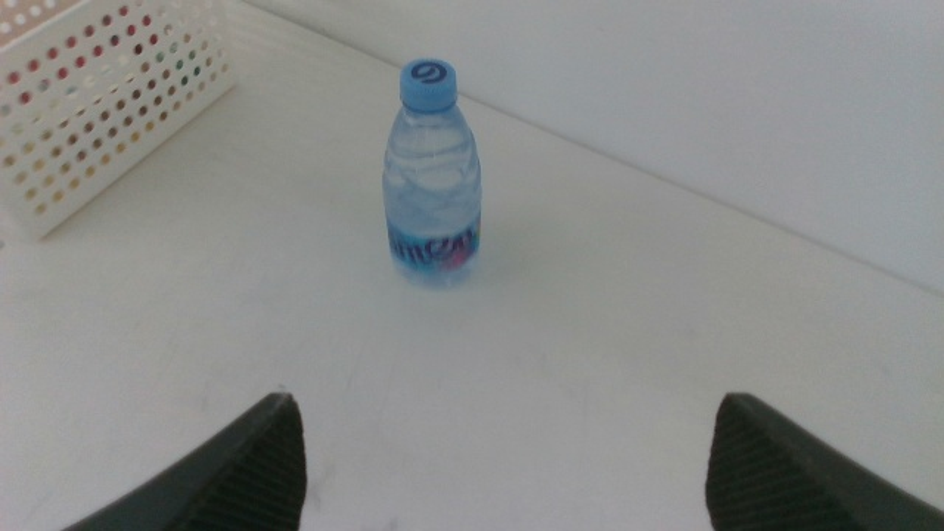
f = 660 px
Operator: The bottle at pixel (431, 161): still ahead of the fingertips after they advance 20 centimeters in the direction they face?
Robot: yes
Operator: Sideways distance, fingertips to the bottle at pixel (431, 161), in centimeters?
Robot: left by 3.0 centimeters
